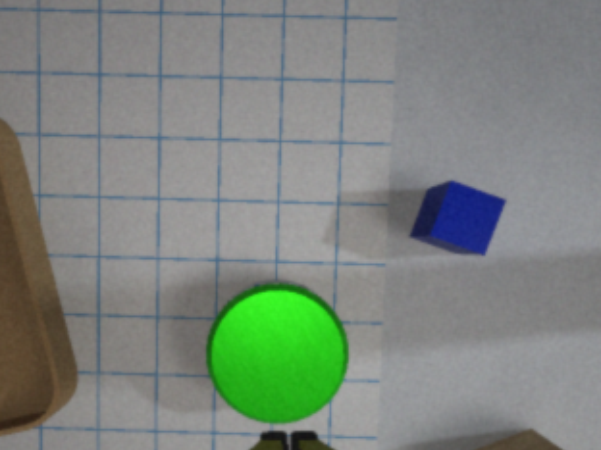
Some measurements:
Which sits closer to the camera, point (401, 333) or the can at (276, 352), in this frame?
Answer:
The can at (276, 352).
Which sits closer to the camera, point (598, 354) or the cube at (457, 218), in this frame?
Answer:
The cube at (457, 218).
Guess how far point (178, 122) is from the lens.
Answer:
25.9 centimeters.
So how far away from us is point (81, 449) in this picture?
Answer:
23.9 centimeters.
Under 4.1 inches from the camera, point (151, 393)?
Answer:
No.
